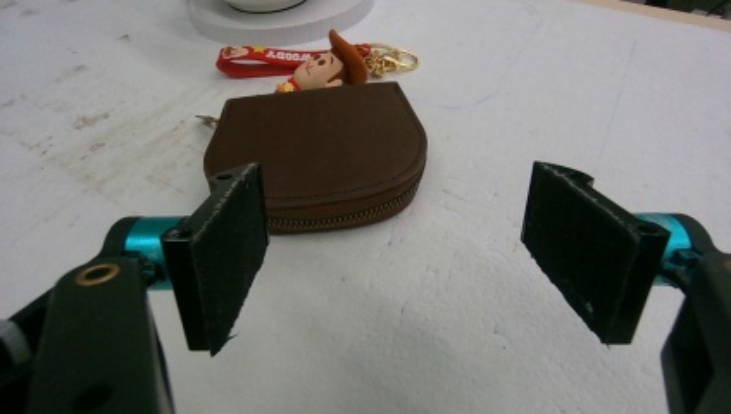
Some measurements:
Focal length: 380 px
**Question:** How wide should I open the fingers to get around the pouch at pixel (333,140)?
A. 206 mm
B. 421 mm
C. 100 mm
**Answer:** C

**Question:** How far does the small cowboy figurine at pixel (337,68) sit from the pouch at pixel (333,140)?
A. 40 mm
B. 80 mm
**Answer:** B

**Question:** What's nearer the camera in this picture, the pouch at pixel (333,140) or the small cowboy figurine at pixel (337,68)?
A. the small cowboy figurine
B. the pouch
**Answer:** B

